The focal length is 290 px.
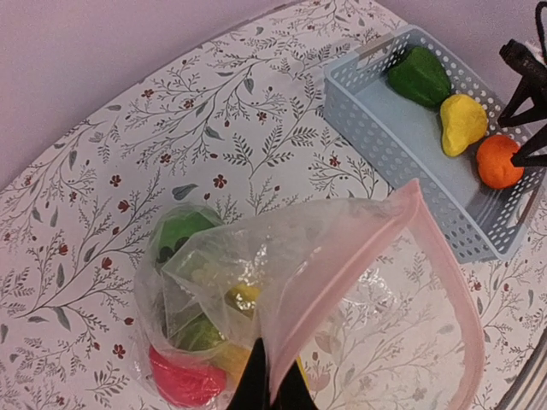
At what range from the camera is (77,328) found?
0.912 feet

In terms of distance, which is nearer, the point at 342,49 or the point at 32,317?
the point at 32,317

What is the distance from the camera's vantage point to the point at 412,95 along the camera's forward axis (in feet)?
1.22

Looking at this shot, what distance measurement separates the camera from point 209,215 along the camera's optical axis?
1.041ft

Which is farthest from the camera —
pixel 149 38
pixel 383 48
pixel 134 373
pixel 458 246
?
pixel 149 38

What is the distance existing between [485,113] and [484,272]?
21.4 centimetres

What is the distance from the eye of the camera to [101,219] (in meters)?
0.33

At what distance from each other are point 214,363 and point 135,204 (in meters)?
0.21

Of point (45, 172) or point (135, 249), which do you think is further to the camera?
point (45, 172)

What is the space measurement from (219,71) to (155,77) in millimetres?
104

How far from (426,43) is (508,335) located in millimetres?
432

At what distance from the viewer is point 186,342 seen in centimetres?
21.3

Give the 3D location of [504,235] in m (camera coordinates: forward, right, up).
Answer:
(0.260, 0.270, -0.039)

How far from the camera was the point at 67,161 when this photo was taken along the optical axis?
0.35 meters

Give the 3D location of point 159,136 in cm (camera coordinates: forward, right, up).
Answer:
(36.7, -15.0, 8.8)

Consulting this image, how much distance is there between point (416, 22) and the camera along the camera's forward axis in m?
0.50

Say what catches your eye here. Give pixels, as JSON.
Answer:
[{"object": "pink zipper", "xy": [342, 282]}]

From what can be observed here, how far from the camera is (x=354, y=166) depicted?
0.35 meters
